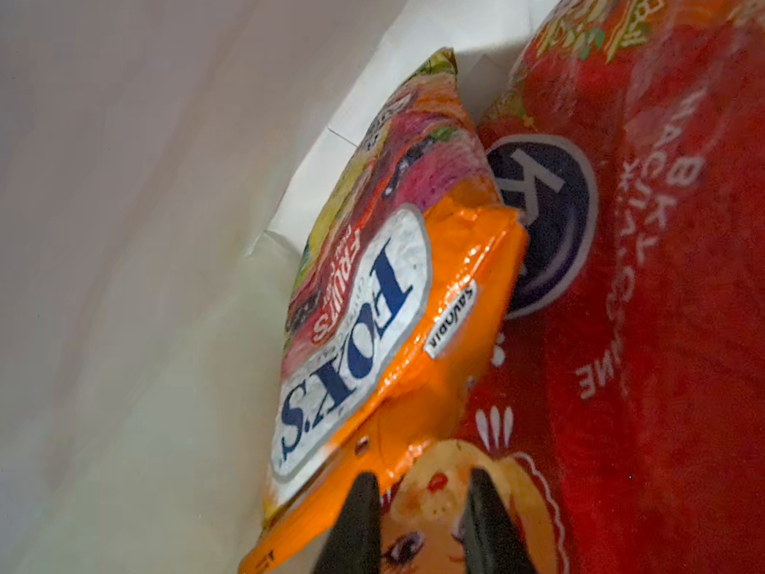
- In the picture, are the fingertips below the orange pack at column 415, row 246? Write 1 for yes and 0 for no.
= 1
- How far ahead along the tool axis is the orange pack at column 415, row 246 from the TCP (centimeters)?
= 5.8
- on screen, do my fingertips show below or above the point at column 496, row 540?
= above
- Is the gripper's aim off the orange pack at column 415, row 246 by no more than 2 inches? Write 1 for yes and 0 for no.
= 1
